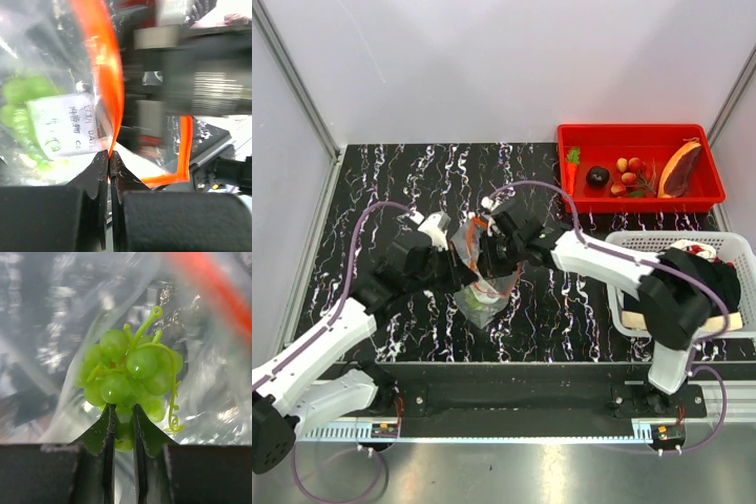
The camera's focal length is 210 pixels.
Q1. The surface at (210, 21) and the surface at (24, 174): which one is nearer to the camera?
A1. The surface at (24, 174), it seems.

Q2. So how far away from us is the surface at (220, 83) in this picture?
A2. Close to 11.5 centimeters.

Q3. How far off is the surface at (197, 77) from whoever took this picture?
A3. The camera is 11.7 centimeters from the surface at (197, 77).

